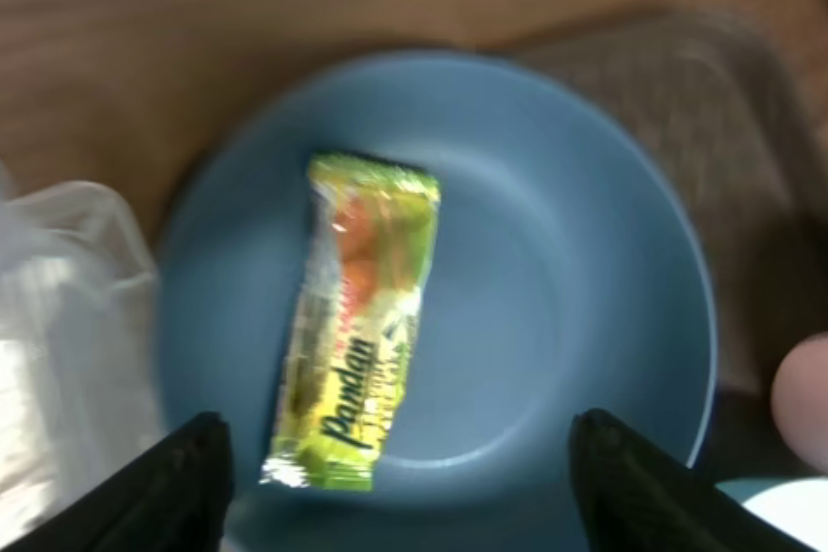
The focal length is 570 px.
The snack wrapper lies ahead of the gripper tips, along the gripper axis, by 11.1 centimetres.
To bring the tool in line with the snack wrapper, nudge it left.
